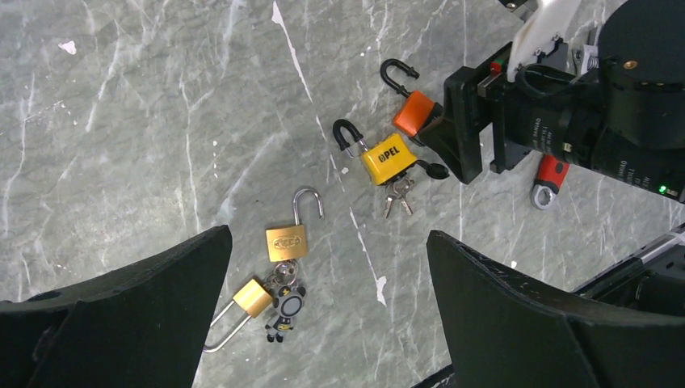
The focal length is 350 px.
Relative to the jaws, the side-to-side position of the red wrench is 26.1 centimetres to the right.
Distance from the claw tips to the black shackle at [391, 62] is estimated at 27.5 centimetres.
Looking down the gripper's axis, the fingertips are behind the red wrench by 21.1 centimetres.
Measured sideways from the fingers, the position of the orange-and-black padlock at [419, 111] is 8.4 centimetres to the right.
Moving straight along its axis, the tool tip reaches the level of the orange-and-black padlock at [419, 111] after 21.5 centimetres.
